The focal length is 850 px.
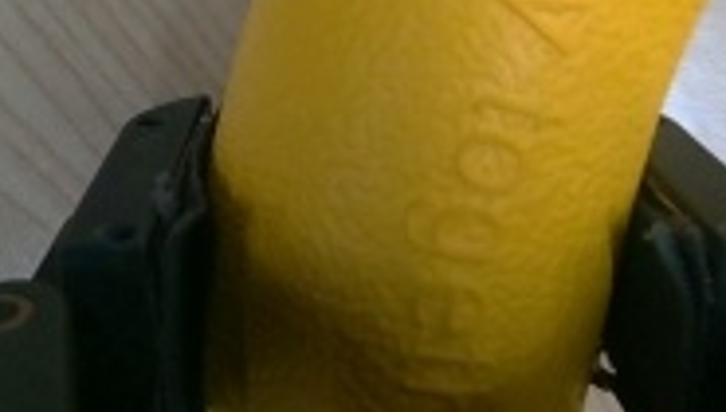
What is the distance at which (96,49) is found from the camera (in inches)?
4.03

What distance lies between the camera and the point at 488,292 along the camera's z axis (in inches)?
2.70

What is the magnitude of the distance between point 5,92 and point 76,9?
14 millimetres

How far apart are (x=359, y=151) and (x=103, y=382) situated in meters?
0.029

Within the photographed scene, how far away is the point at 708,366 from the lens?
0.235 ft

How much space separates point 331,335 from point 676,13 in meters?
0.037

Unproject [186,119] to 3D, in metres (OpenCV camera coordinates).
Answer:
(-0.019, -0.009, 0.091)

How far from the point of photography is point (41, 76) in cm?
10.3

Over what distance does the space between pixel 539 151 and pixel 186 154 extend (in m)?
0.035

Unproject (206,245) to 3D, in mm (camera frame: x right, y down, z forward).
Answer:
(-14, 3, 77)

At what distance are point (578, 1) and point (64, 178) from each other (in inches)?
2.80

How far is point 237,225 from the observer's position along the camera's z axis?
0.242 ft

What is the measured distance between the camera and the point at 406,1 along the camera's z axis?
0.202 ft

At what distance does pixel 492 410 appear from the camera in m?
0.073

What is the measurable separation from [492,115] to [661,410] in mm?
31

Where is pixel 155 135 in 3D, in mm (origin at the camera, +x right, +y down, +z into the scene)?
(-21, -7, 85)

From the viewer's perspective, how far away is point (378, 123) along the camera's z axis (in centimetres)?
6.4

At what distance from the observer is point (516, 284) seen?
2.72 inches
